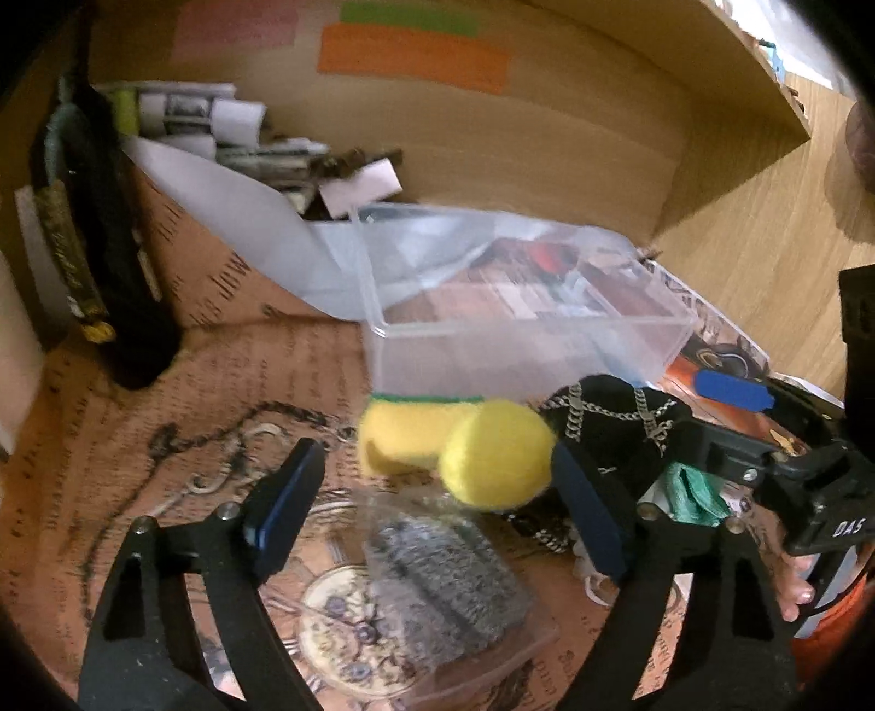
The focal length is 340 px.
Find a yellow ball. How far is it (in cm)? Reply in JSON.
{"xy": [493, 465], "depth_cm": 11.6}
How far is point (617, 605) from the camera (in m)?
0.04
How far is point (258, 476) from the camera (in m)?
0.15
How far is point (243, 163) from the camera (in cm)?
18.8
